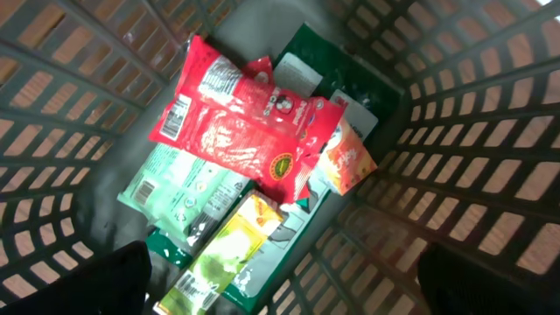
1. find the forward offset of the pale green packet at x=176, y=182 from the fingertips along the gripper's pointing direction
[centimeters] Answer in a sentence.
Along the tool axis, the pale green packet at x=176, y=182 sits beyond the tool tip by 17.9 centimeters.
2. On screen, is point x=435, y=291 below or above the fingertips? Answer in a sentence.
In the image, point x=435, y=291 is below the fingertips.
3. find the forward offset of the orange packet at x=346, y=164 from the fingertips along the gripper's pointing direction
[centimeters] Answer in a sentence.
Along the tool axis, the orange packet at x=346, y=164 sits beyond the tool tip by 18.9 centimeters.
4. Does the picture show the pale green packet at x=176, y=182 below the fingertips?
No.
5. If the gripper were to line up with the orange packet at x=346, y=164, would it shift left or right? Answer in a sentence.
To line up with the orange packet at x=346, y=164, the gripper must shift right.
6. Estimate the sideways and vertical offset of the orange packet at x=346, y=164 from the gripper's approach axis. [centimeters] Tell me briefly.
Shift 6.6 centimeters to the right and 6.3 centimeters down.
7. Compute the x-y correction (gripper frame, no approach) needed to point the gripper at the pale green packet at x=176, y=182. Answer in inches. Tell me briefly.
Shift 4.3 inches to the left and 3.1 inches down.
